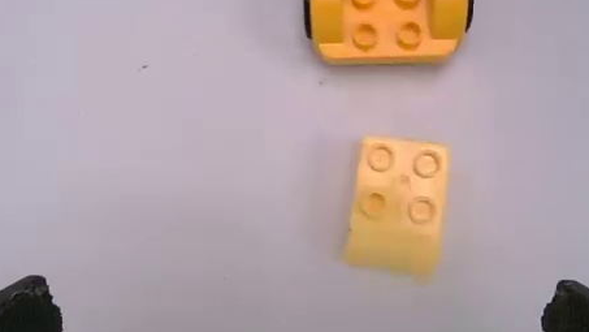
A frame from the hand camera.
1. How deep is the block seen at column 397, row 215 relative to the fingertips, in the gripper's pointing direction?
I'd say 0.07 m.
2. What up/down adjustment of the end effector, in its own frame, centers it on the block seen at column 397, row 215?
Move 0.03 m down.
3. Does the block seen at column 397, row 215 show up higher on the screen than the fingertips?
Yes.
